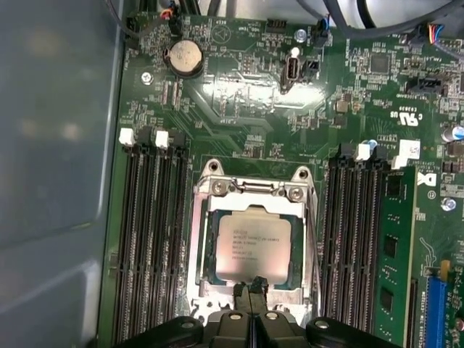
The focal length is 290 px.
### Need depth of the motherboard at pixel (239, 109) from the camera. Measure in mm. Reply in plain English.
Measured from the camera, the motherboard at pixel (239, 109) is 182 millimeters away.

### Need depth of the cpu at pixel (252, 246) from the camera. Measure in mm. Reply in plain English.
Measured from the camera, the cpu at pixel (252, 246) is 170 millimeters away.

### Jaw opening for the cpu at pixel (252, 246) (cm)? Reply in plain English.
A gripper closing on the cpu at pixel (252, 246) needs an opening of about 4.4 centimeters.

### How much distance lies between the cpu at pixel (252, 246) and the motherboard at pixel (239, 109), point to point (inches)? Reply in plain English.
Straight-line distance, the cpu at pixel (252, 246) to the motherboard at pixel (239, 109): 3.4 inches.

